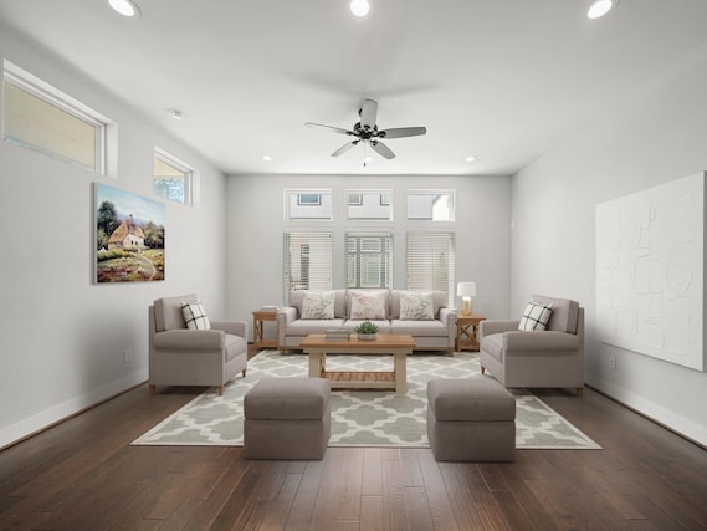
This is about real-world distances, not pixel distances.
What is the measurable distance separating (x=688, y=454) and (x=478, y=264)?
4514 mm

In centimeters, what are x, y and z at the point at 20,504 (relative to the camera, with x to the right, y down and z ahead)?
(-180, 129, 219)

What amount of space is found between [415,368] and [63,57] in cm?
477

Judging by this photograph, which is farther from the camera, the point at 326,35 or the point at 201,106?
the point at 201,106

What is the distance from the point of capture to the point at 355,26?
2.72 metres

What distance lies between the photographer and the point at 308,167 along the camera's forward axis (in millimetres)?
6536

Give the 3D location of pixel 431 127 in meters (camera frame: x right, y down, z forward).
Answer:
(0.93, -1.63, 4.57)

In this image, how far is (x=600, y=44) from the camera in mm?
2788

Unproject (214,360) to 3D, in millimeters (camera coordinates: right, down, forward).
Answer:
(-1405, 960, 4022)

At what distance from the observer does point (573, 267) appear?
4760mm

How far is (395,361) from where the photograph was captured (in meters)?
4.16

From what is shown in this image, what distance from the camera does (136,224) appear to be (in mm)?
4369

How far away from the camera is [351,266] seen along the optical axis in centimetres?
709

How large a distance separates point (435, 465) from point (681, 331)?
2.27 meters

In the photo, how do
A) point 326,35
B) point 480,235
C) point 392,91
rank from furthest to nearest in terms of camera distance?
point 480,235 → point 392,91 → point 326,35

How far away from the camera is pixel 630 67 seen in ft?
10.2

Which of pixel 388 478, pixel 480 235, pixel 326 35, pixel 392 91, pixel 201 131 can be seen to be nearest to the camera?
pixel 388 478

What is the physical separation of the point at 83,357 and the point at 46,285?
787 millimetres

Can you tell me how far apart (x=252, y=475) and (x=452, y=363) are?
3.54m

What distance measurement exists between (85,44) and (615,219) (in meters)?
4.92

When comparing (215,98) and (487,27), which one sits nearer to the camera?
(487,27)

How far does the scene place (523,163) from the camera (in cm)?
612

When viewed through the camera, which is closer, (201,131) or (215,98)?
(215,98)
